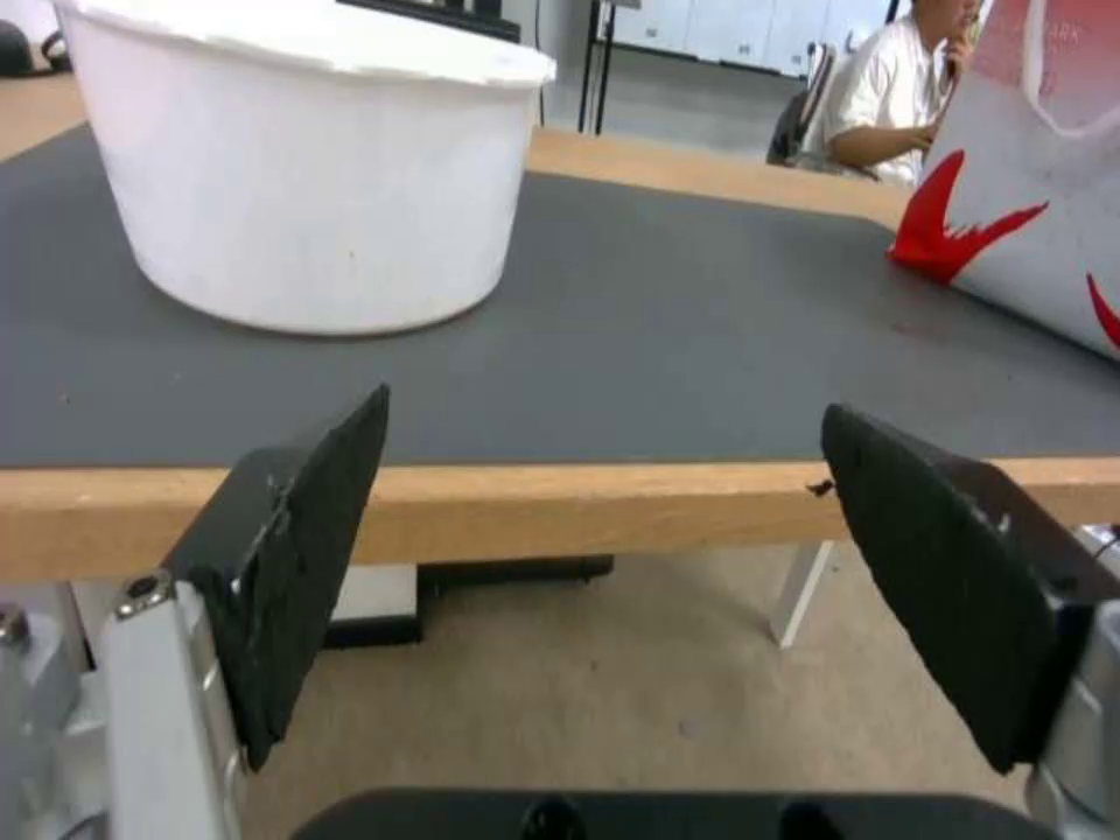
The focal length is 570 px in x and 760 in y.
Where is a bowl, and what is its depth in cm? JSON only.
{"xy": [303, 176], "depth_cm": 23.1}
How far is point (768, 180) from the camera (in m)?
0.78
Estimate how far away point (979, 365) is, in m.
0.40
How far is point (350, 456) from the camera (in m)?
0.11
